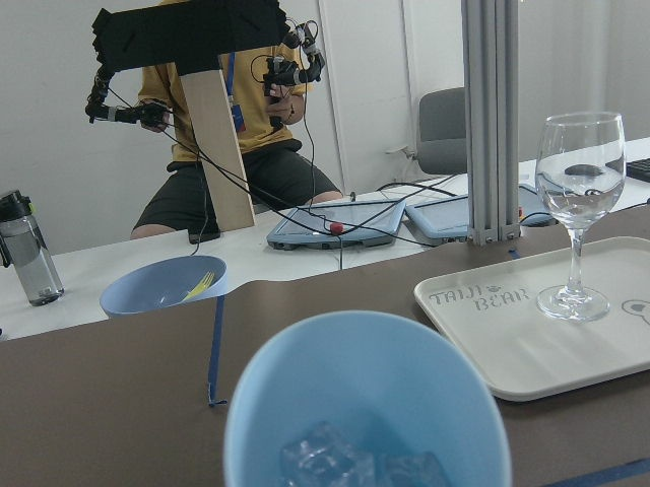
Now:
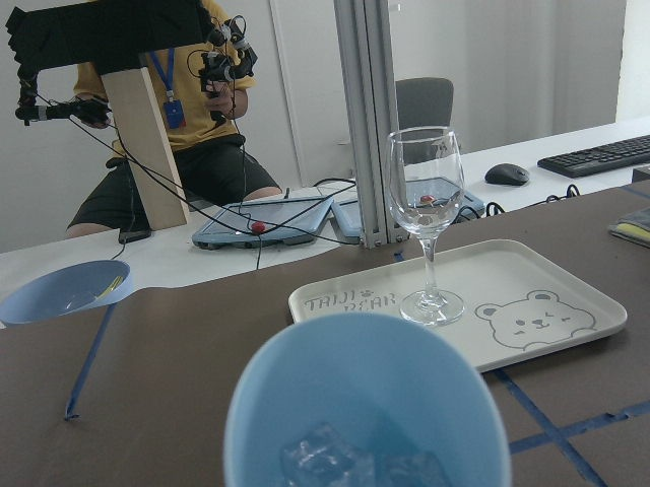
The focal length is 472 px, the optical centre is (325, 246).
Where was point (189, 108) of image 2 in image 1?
[248, 113]
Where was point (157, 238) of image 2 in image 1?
[228, 239]
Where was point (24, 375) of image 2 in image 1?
[151, 363]
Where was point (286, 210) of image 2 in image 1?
[359, 212]
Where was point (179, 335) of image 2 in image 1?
hidden
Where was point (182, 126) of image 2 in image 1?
[242, 130]
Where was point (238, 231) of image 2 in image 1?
[315, 232]
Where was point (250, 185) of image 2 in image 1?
[317, 188]
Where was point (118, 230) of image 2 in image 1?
[186, 231]
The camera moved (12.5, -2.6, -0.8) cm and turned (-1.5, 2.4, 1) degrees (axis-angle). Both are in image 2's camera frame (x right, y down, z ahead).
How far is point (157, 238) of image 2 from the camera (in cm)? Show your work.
Same point in image 1: (228, 239)
Lens distortion: small
Corrected for the turn = (228, 239) rotated by (1.5, -2.4, -1) degrees = (207, 228)
Parallax in x = 207 - 157 = 50 px
Pixels from centre = 207 - 325 = -118 px
Depth = (focal length * move right - pixels from centre * move ahead) / parallax = (472 * 12.5 - (-118) * (-0.8)) / 50 = (5900 - 94.4) / 50 = 5805.6 / 50 = 116.1 cm
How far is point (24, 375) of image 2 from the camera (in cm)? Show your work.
Same point in image 1: (151, 363)
Lens distortion: small
Corrected for the turn = (151, 363) rotated by (1.5, -2.4, -1) degrees = (131, 355)
Parallax in x = 131 - 24 = 107 px
Pixels from centre = 131 - 325 = -194 px
Depth = (focal length * move right - pixels from centre * move ahead) / parallax = (472 * 12.5 - (-194) * (-0.8)) / 107 = (5900 - 155.2) / 107 = 5744.8 / 107 = 53.7 cm
